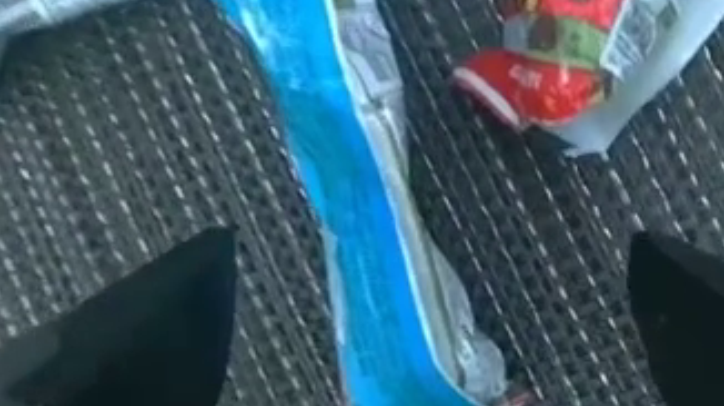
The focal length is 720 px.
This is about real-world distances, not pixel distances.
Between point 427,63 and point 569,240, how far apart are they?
54mm

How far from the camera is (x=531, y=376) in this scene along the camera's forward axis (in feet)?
0.570

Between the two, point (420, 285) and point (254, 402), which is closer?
point (420, 285)

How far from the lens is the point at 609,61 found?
0.458ft

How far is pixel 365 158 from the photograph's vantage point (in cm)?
13.8

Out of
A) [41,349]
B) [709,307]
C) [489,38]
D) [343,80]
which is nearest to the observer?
[41,349]

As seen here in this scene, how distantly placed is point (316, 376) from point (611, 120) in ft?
0.310

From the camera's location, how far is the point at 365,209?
0.141 meters

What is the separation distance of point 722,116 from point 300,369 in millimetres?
117

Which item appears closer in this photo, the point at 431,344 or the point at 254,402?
the point at 431,344

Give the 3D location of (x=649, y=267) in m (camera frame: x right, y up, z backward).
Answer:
(0.042, -0.009, -0.106)

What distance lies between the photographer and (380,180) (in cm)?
13.8

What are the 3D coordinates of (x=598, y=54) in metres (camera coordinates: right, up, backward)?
(0.047, 0.029, -0.139)

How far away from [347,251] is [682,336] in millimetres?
68

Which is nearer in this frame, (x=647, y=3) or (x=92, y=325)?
(x=92, y=325)

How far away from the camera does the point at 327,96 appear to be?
13.6cm

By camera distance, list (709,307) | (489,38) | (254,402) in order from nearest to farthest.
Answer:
(709,307), (489,38), (254,402)

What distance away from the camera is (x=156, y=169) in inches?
7.42

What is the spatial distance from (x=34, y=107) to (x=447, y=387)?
131 millimetres

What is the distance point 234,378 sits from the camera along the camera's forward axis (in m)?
0.190

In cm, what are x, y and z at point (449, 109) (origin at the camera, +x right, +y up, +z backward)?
(2.1, 2.2, -17.1)

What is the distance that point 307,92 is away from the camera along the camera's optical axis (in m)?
0.137

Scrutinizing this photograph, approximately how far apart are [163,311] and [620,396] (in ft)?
0.420
